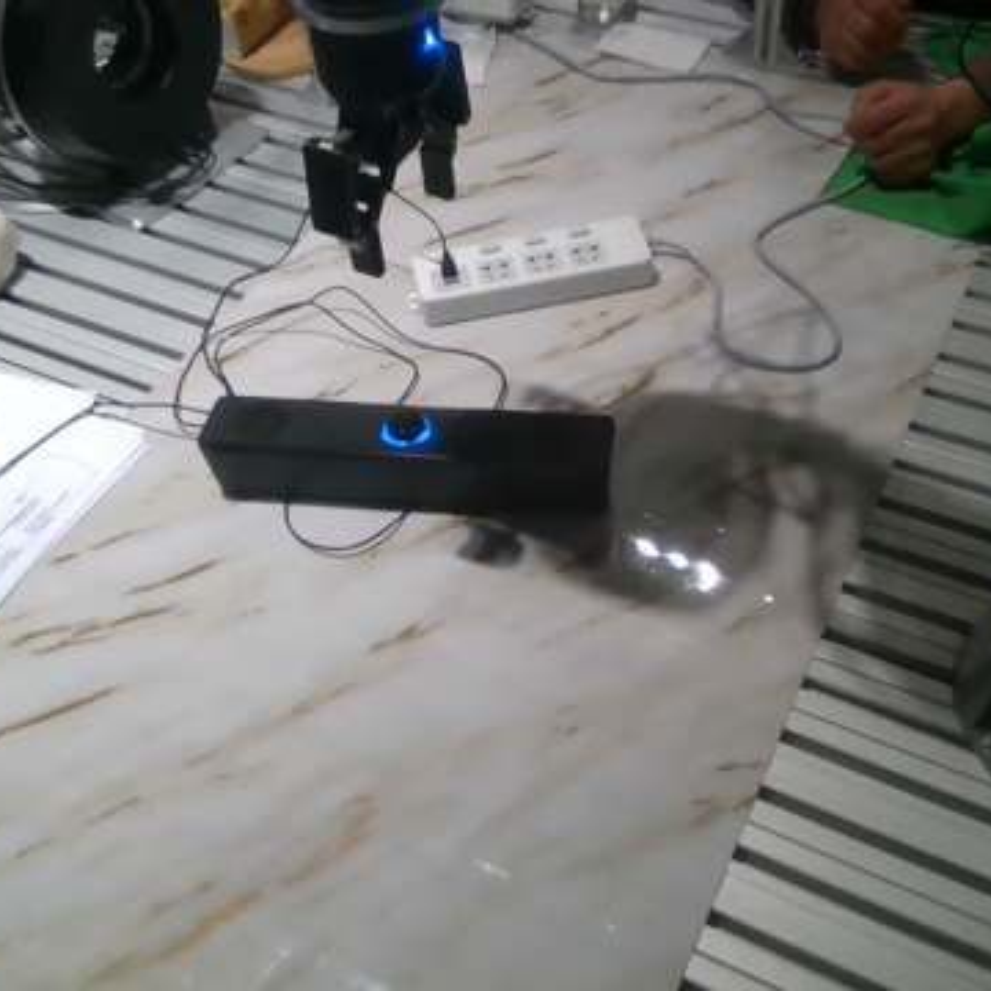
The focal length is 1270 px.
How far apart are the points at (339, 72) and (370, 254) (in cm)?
11.6
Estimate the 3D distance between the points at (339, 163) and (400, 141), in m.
0.052
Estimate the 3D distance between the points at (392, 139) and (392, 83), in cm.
4.2
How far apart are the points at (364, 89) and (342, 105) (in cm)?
2.1
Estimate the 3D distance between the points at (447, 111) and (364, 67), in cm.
12.9
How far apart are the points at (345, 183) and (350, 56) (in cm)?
7.0
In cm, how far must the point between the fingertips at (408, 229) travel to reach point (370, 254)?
5.5
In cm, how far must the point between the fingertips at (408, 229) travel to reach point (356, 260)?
5.6
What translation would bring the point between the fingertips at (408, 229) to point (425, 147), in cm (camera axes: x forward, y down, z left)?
0.2, -5.6, -1.1
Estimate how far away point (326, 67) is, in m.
0.727
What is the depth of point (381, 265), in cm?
80.5
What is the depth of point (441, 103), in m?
0.846
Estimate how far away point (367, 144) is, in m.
0.750
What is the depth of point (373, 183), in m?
0.768
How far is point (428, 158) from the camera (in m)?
0.849
